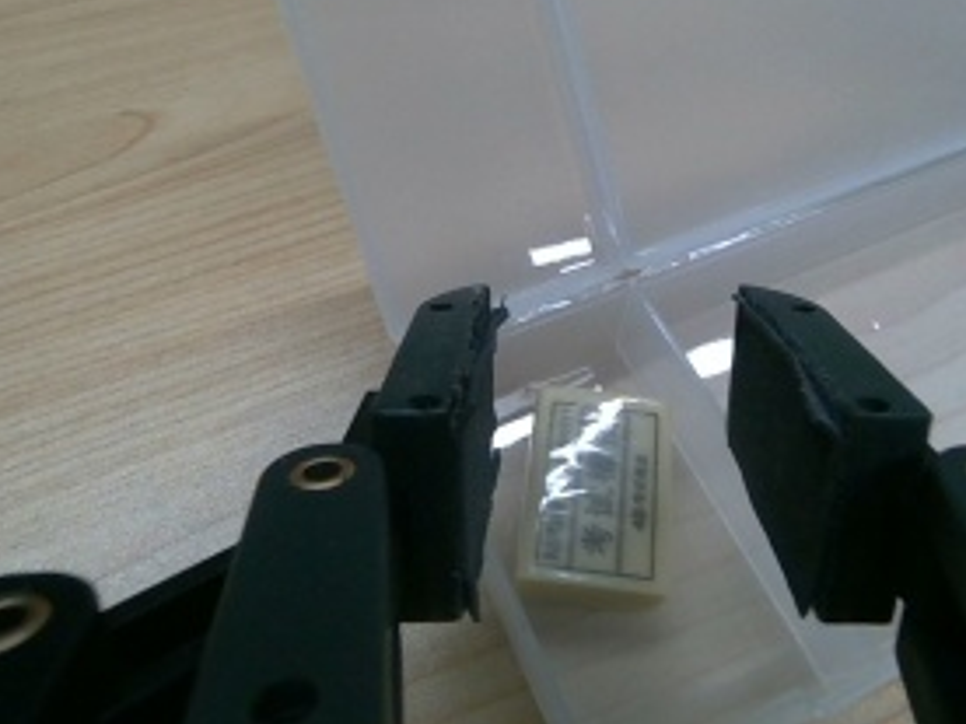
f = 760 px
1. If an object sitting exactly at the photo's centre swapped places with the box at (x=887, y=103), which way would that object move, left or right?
Right
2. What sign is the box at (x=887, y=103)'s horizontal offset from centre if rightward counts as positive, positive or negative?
Positive
